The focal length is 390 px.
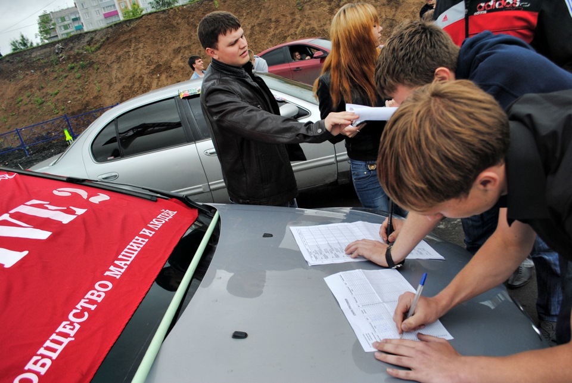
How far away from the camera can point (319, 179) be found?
147 inches

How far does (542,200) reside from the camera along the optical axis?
89 cm

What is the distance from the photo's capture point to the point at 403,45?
4.97 ft

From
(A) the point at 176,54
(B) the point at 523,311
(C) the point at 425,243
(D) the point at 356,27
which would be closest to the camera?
(B) the point at 523,311

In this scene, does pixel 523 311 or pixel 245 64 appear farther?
pixel 245 64

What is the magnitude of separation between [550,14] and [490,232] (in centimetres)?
111

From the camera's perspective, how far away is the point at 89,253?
1.45m

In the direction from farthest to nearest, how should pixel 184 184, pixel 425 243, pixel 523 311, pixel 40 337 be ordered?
pixel 184 184 → pixel 425 243 → pixel 523 311 → pixel 40 337

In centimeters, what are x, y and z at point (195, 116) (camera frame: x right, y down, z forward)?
(-85, -70, 365)

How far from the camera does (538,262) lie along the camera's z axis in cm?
191

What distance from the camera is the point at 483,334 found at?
1.22 meters

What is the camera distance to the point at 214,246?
1.71 m

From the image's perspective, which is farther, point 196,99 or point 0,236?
point 196,99

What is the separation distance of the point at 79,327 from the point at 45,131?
1470cm

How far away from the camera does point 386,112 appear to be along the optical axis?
1.73 metres

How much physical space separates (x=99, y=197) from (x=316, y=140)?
109 centimetres

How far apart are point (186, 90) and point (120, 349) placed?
294cm

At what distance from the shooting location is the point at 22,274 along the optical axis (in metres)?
1.28

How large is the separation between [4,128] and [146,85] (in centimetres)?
681

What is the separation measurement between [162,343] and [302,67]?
8.28 meters

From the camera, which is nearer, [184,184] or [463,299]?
[463,299]

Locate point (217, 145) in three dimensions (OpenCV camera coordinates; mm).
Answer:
(-391, -264, 2225)

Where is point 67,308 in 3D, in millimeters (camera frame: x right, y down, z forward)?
(-674, 360, 1196)
